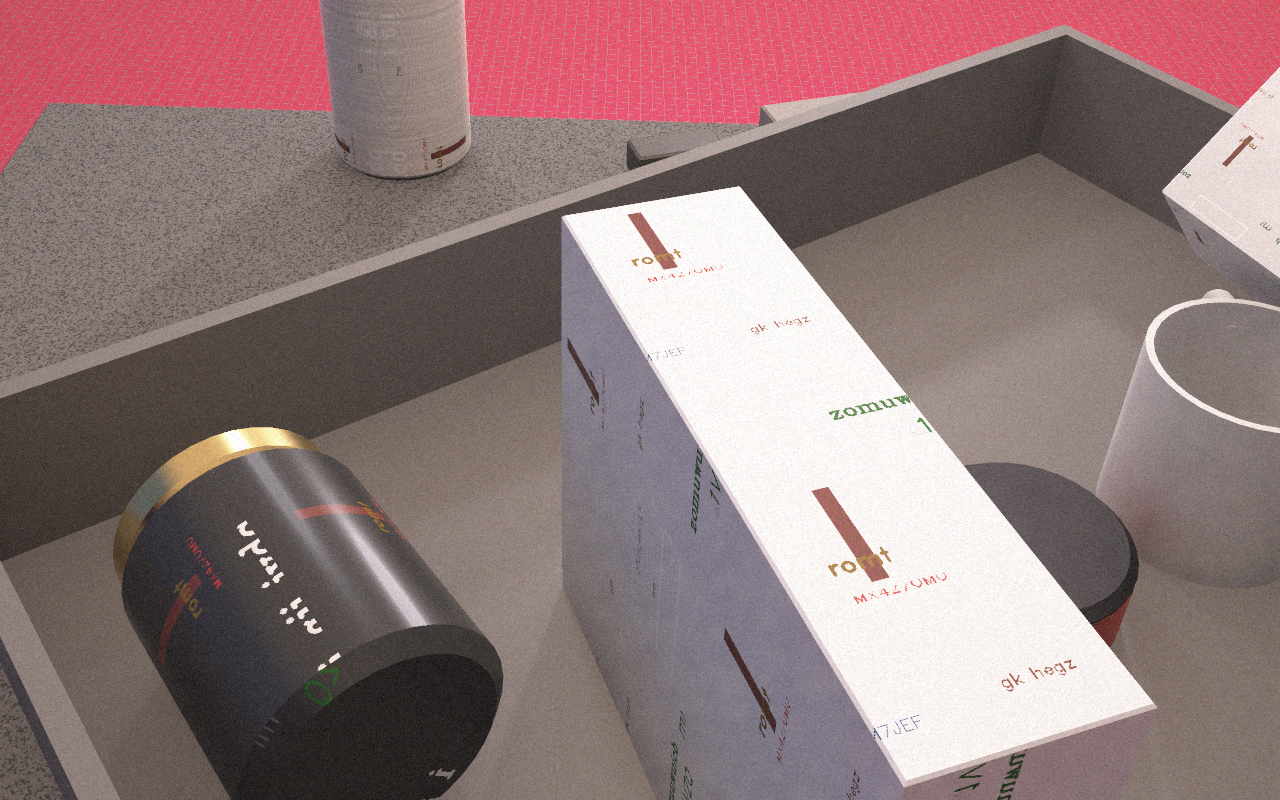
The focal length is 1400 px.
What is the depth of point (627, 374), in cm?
39.3
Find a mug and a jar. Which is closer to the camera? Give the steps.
Mug: at (1198, 454), depth ≈ 51.0 cm
Jar: at (301, 626), depth ≈ 39.9 cm
Comparison: 39.9 < 51.0
Closer: jar
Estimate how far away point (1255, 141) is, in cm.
54.8
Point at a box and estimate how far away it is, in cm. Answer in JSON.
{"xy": [800, 544], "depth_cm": 32.1}
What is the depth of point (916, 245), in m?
0.720
